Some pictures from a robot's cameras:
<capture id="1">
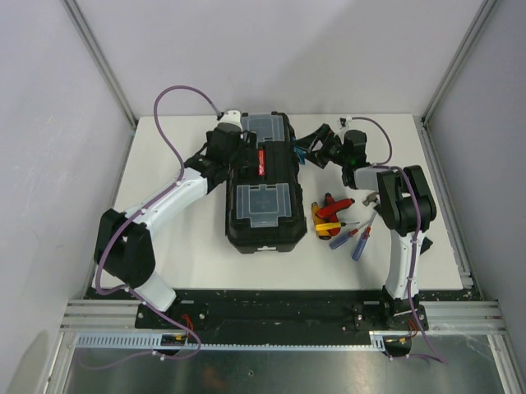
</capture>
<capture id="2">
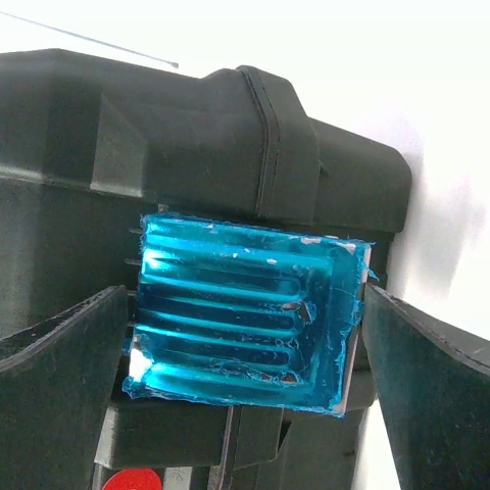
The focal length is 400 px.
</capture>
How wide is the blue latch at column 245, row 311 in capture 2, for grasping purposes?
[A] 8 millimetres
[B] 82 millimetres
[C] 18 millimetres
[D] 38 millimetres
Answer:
[B] 82 millimetres
